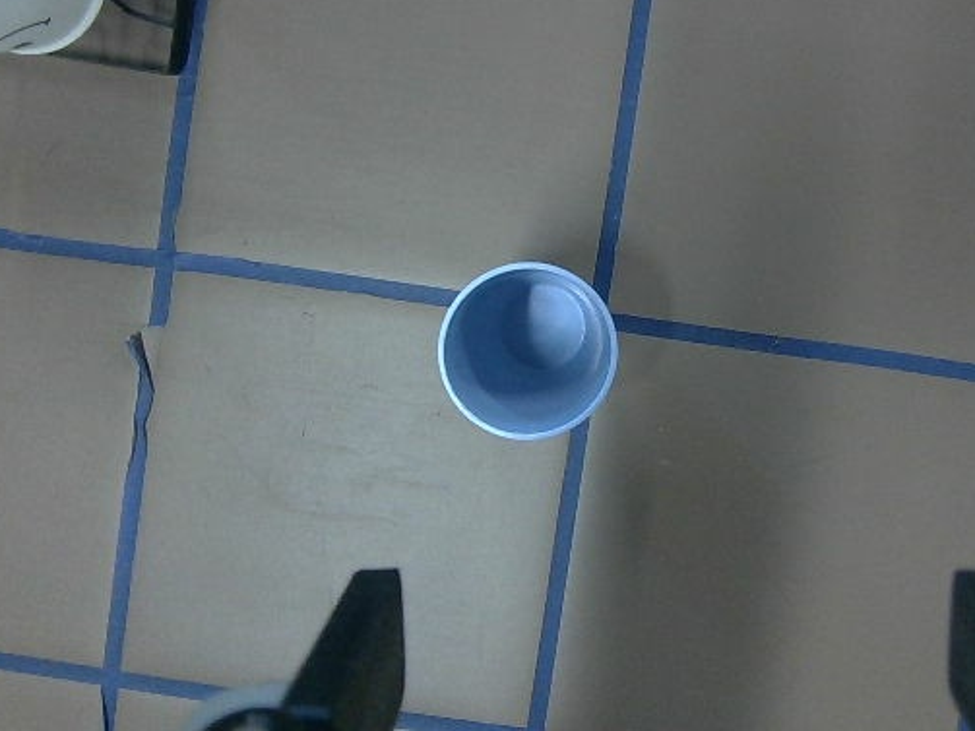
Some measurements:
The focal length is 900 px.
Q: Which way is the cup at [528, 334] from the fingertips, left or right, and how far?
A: Left by 55 mm
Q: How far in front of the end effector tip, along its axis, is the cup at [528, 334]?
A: 338 mm
